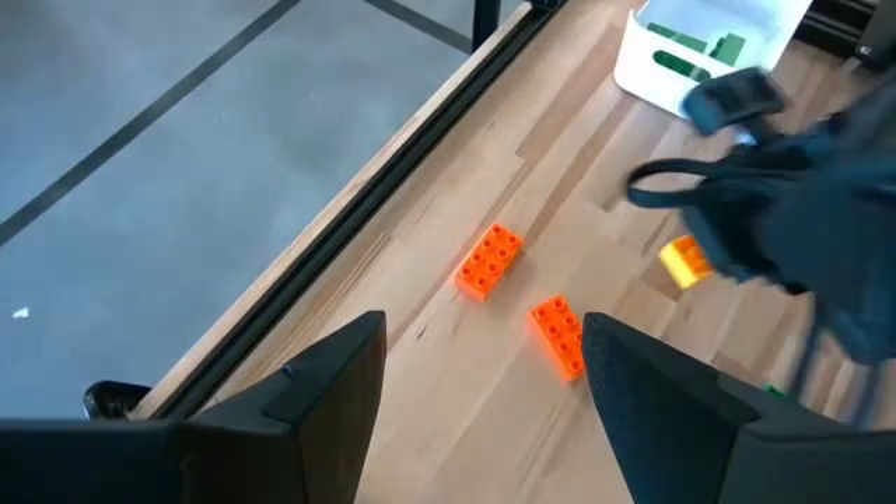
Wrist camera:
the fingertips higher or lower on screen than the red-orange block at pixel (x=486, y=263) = lower
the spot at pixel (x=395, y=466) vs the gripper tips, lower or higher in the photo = lower
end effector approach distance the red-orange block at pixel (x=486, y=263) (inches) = 10.8
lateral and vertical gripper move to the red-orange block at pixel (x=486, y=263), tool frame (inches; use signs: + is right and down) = 0.8, 3.4
